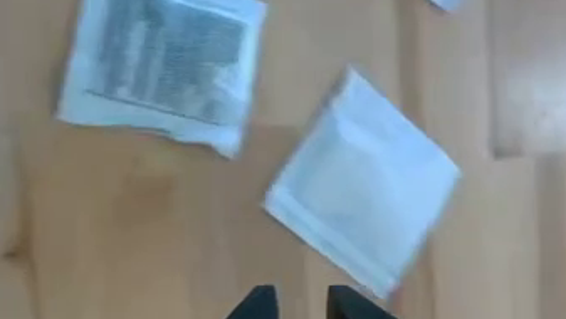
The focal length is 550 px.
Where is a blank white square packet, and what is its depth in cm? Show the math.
Pixel: (360, 190)
Edge pixels: (323, 253), (409, 123)
Span in pixels = √((409 − 323)² + (253 − 123)²) = 156 px
Actual span ≈ 5.9 cm
Depth = focal length × actual span / span in pixels = 550 × 5.9 / 156 = 20.8 cm
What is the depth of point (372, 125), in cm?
19.9
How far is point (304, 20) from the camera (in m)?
0.18
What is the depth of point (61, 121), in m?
0.16
